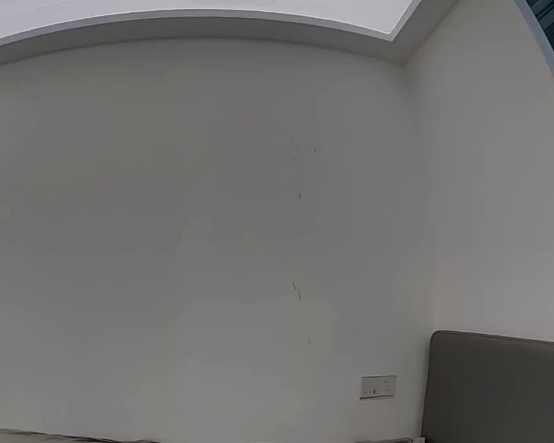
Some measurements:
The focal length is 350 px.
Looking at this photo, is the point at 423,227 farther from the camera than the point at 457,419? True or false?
true
